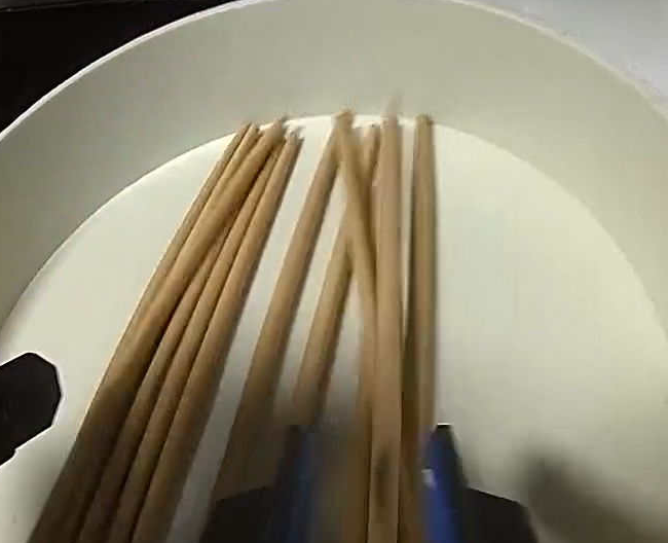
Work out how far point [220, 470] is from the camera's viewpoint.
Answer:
185 mm
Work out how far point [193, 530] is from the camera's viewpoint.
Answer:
179 mm
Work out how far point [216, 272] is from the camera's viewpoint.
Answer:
224 mm
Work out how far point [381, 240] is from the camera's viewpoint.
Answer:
213 mm
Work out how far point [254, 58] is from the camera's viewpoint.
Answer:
240 mm
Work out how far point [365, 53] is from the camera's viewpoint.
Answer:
228 mm
